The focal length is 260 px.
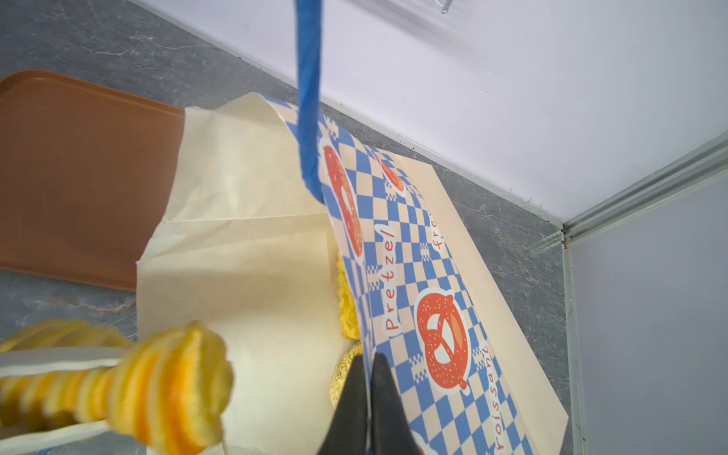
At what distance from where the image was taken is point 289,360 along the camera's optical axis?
11.98 inches

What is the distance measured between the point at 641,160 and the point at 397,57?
44.6 centimetres

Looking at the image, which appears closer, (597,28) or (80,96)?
(597,28)

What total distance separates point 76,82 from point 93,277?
12.03 inches

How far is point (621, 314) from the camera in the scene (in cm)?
43.7

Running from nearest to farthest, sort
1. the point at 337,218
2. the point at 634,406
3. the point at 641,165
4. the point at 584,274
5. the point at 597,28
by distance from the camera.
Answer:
the point at 337,218 < the point at 597,28 < the point at 634,406 < the point at 641,165 < the point at 584,274

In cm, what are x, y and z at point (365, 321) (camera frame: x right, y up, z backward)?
(0.1, -2.9, -8.9)

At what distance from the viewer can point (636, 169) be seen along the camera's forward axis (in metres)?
0.447

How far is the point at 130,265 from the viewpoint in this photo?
0.322m

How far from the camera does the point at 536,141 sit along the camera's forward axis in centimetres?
47.6

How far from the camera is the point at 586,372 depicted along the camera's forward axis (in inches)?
17.63

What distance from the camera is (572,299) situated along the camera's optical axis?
501mm

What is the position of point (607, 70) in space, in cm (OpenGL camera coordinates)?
(34.8, 21.2, -36.4)

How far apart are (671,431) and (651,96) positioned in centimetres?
42.2

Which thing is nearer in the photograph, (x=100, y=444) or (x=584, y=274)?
(x=100, y=444)

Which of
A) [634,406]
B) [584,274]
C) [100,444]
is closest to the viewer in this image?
[100,444]

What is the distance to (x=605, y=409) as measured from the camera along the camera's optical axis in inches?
15.99

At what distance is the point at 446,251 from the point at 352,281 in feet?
0.416

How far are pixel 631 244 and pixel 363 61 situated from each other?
1.878 ft

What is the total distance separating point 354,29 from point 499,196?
407 mm

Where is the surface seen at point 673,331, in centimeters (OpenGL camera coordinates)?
(43.9, -13.7, -36.9)

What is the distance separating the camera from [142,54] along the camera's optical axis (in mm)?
469

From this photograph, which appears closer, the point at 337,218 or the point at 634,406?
the point at 337,218
